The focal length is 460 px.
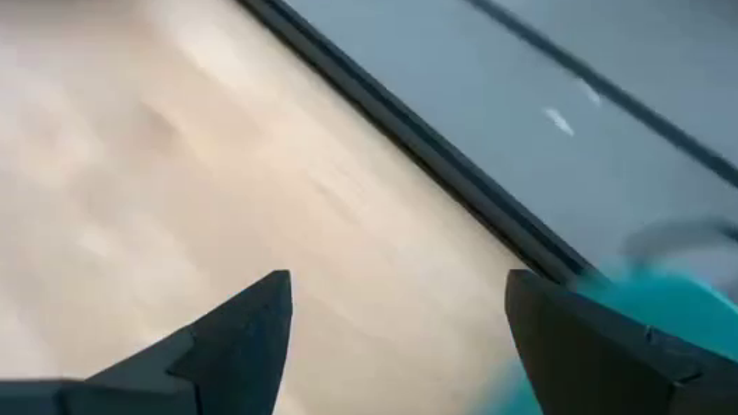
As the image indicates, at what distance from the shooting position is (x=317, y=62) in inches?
13.43

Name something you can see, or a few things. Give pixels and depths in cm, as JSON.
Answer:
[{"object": "black frame rail", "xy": [381, 110], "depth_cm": 31.6}, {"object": "teal bin", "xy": [689, 323], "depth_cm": 20.6}]

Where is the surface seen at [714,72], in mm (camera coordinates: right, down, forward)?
(1177, -460, 1567)

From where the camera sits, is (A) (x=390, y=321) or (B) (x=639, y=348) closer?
(B) (x=639, y=348)

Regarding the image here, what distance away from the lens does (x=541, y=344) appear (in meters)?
0.089

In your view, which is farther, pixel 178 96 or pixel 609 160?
pixel 609 160

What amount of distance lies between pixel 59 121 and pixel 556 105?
1.421m

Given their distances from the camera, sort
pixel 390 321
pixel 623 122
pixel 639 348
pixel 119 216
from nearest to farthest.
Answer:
pixel 639 348
pixel 390 321
pixel 119 216
pixel 623 122

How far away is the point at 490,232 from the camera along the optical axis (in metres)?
0.292

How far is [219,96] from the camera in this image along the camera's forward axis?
336 mm

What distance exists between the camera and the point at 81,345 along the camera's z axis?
0.818 ft

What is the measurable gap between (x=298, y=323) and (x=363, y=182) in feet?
0.335

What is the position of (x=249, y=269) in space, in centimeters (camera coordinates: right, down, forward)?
(-7.3, 3.8, 27.5)

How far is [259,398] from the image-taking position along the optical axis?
0.081 metres

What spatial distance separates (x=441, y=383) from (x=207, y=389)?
0.212 m

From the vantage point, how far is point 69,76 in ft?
1.112

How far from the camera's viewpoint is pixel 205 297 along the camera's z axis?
0.266 metres

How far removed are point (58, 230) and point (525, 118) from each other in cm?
135.7
